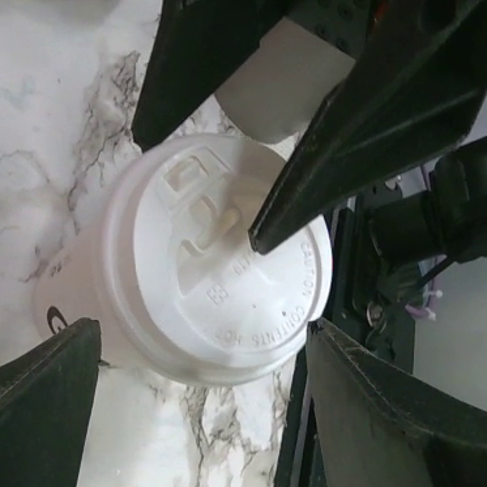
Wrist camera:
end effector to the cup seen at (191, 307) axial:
0.5 inches
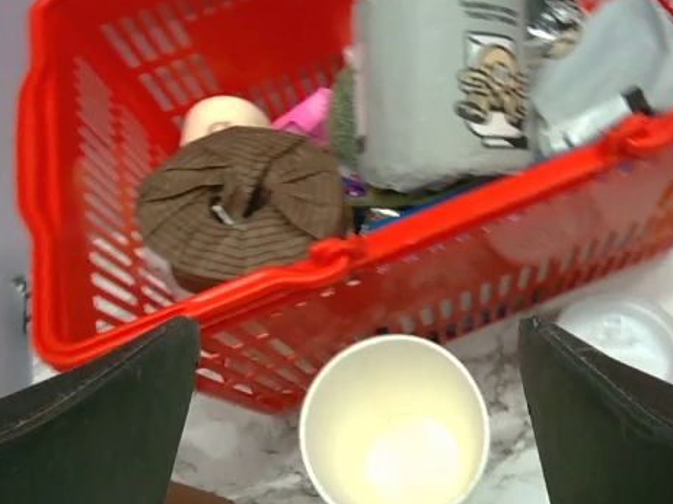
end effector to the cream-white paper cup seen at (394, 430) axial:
2.8 inches
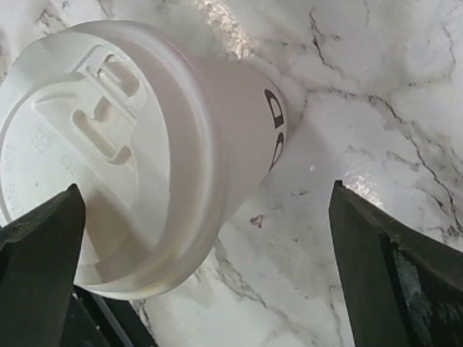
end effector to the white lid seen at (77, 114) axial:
0.9 inches
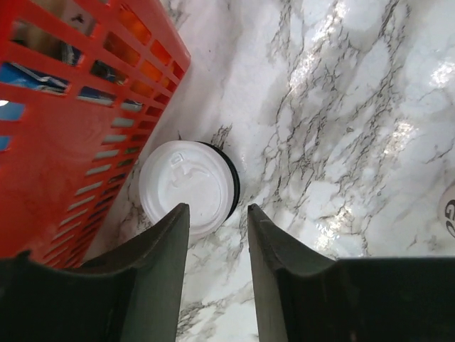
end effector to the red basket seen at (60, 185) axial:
1.1 inches
